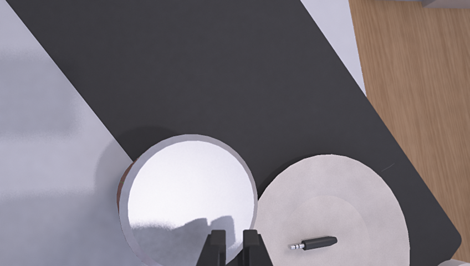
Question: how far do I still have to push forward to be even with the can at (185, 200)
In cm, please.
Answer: Close to 2 cm.

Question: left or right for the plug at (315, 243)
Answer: Confirmed: right.

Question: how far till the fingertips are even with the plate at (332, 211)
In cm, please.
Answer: The plate at (332, 211) is 16 cm ahead.

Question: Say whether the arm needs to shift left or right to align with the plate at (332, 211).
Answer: Right!

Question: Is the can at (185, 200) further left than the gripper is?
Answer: yes

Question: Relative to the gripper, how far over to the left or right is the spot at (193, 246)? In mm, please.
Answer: 21 mm left.

